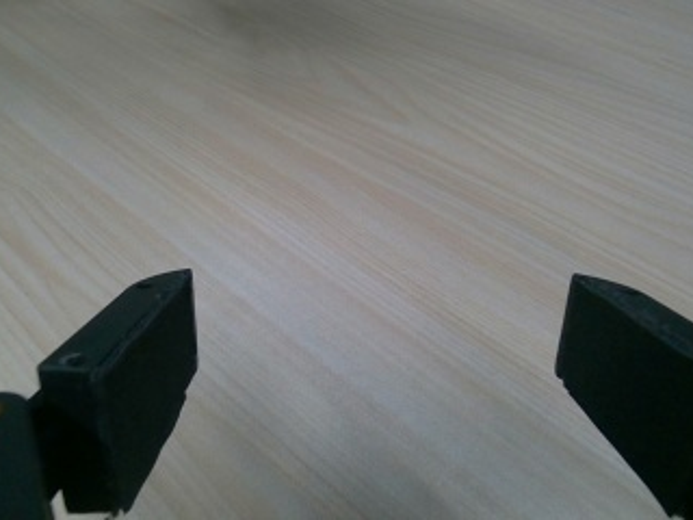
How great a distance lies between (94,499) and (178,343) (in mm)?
29

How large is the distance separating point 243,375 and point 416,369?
55mm

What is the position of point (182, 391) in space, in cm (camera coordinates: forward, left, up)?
(9.2, 3.2, -2.6)

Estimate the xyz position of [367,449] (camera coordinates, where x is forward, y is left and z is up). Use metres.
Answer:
(0.136, -0.006, -0.055)

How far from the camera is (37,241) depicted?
6.58 inches

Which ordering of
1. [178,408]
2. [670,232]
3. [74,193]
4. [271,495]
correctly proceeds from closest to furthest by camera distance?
1. [178,408]
2. [271,495]
3. [74,193]
4. [670,232]

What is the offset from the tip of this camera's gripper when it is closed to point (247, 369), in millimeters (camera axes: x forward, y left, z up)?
(34, 36, -28)

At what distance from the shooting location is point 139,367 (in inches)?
2.85

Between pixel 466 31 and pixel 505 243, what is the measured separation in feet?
0.624

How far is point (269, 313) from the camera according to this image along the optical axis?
0.160m

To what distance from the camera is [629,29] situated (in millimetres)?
346

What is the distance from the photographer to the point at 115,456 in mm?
66

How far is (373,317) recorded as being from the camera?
164 mm

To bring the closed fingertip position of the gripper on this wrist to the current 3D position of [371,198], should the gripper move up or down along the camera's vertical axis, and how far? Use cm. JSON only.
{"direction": "up", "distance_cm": 3.3}

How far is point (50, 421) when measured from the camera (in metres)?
0.064

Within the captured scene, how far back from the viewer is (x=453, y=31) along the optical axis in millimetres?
313

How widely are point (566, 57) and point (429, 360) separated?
0.251 metres

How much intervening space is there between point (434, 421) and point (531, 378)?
38 mm

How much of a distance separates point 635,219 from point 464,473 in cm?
14.7

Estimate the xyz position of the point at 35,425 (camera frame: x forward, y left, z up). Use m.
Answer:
(0.064, 0.043, -0.023)

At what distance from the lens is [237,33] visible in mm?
279

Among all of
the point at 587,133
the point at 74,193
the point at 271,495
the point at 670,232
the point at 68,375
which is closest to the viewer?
the point at 68,375

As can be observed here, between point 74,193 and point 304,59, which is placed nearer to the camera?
point 74,193

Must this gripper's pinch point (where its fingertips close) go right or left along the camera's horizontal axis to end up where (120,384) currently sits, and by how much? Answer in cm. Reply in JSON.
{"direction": "left", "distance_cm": 3.8}

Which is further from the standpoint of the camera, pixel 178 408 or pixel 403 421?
pixel 403 421

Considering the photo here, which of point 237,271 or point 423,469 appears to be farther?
point 237,271

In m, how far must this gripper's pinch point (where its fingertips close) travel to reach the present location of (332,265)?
0.065
